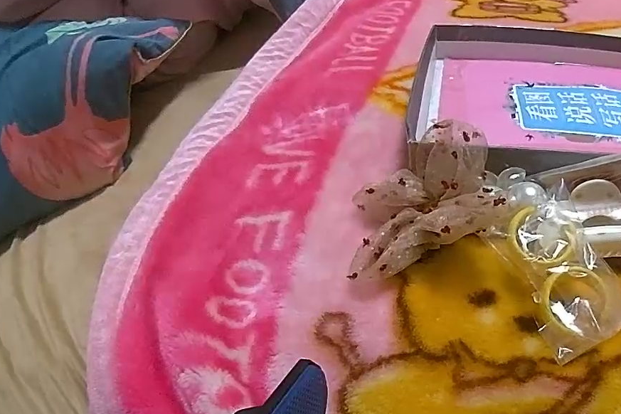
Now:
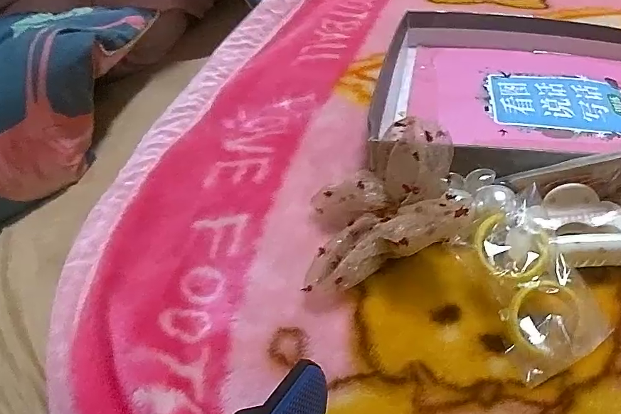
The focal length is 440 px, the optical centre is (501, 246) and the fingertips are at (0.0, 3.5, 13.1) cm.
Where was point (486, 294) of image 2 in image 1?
[520, 280]
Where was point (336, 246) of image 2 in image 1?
[379, 238]
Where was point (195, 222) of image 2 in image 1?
[238, 218]
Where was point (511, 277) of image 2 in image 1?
[543, 262]
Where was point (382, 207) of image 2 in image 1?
[422, 202]
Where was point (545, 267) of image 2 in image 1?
[573, 254]
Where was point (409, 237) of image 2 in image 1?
[450, 225]
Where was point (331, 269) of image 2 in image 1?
[374, 259]
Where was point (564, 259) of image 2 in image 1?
[590, 247]
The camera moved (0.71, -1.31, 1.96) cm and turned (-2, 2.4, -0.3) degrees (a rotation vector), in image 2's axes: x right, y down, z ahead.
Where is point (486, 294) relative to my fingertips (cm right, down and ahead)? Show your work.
Same point in image 1: (520, 280)
Lens distortion: small
Corrected for the turn = (520, 280) rotated by (2, -2.4, 0.3) degrees = (501, 265)
Parallax in y = 265 − 294 = -29 px
Pixels from centre = 265 − 246 = 19 px
Depth = (focal length × move down − pixels from centre × move ahead) ÷ parallax = (440 × (-1.31) − 19 × 1.96) ÷ (-29) = (-576.4 − 37.24) ÷ (-29) = -613.64 ÷ (-29) = 21.2 cm
Right of the camera = (x − centre x) × depth ÷ focal length = (486 − 501) × 21.2 ÷ 440 = -0.7 cm
Down from the camera = (y − centre y) × depth ÷ focal length = (294 − 246) × 21.2 ÷ 440 = 2.3 cm
From the fingertips = (right, down, depth) − fingertips = (-0.7, 2.3, 21.2) − (0.0, 3.5, 13.1) = (-0.7, -1.2, 8.1) cm
Between the fingers? no
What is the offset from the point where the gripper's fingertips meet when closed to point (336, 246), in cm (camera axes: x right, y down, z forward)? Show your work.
Same point in image 1: (379, 238)
Lens distortion: too large to triangulate
Depth by eye ≈ 21.3 cm
Right of the camera ≈ -8.4 cm
Down from the camera ≈ 0.0 cm
From the fingertips = (right, down, depth) − fingertips = (-8.4, 0.0, 21.3) − (0.0, 3.5, 13.1) = (-8.4, -3.5, 8.2) cm
Between the fingers? no
